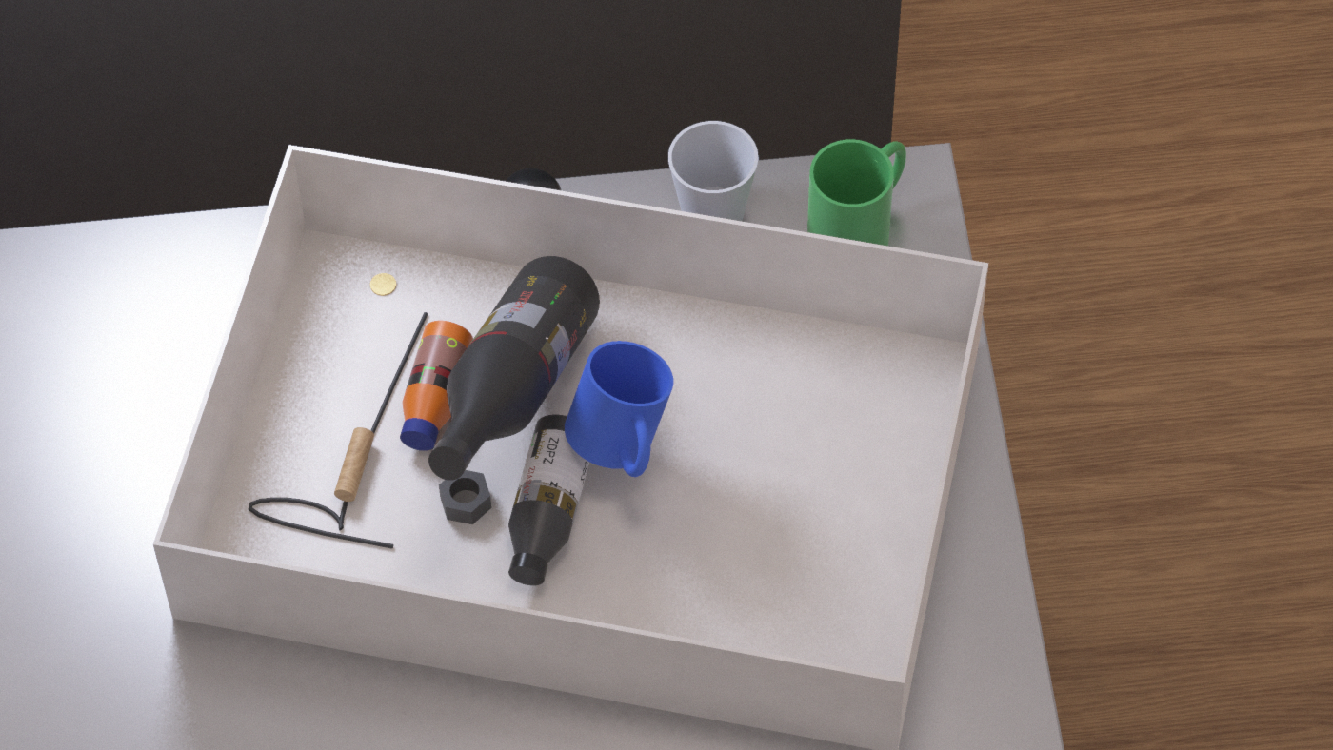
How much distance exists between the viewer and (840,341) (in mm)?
2958

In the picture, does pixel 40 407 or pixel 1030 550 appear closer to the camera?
pixel 40 407

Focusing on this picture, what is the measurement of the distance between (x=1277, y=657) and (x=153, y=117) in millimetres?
1260

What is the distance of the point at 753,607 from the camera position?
281.7 cm

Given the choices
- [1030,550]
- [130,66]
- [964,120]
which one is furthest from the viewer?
[964,120]

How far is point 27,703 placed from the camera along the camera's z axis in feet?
9.118

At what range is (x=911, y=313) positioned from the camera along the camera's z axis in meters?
2.936

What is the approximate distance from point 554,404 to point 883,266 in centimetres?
30.2

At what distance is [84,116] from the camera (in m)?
3.423

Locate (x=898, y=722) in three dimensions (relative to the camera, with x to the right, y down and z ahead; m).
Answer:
(0.181, 0.272, 2.702)

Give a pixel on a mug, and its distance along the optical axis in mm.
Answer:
(619,405), 2779 mm

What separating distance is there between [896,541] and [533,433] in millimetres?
313

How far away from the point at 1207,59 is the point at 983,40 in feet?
0.842

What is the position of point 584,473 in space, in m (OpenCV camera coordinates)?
(-0.068, 0.081, 2.852)

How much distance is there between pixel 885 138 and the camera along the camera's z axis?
359.5 cm

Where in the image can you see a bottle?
(545, 501)

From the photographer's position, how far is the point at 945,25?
3976 millimetres

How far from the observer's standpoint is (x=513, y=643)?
2730 millimetres
